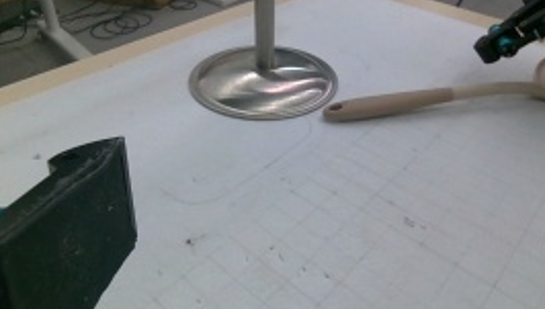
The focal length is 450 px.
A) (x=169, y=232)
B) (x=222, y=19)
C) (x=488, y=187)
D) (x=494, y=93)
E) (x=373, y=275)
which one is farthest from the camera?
(x=222, y=19)

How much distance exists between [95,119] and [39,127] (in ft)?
0.145

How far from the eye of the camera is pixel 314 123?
39.4 cm

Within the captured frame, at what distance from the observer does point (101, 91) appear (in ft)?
1.433

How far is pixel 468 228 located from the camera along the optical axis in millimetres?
298

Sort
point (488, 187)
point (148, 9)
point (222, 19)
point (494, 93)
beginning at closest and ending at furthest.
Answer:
point (488, 187) → point (494, 93) → point (222, 19) → point (148, 9)

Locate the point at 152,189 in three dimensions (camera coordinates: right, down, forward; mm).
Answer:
(-86, 25, 329)

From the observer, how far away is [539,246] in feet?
0.938

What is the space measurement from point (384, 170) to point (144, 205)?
179 millimetres

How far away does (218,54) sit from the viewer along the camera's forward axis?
490 millimetres

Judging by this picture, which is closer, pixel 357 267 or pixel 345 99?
pixel 357 267

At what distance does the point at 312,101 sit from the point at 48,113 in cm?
23.8

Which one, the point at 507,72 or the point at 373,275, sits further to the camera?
the point at 507,72

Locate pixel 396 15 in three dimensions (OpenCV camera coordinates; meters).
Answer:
(0.174, -0.195, 0.605)

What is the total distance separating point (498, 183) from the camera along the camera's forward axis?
33.4cm

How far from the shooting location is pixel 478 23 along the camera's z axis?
1.934 ft

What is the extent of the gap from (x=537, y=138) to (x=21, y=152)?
43.4cm

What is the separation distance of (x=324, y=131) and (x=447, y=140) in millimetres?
107

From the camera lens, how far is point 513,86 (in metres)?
0.424

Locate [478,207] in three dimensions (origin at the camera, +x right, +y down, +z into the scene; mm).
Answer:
(148, 38, 313)

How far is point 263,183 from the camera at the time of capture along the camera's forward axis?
334 millimetres

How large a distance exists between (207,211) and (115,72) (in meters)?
0.228

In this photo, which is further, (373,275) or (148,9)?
(148,9)
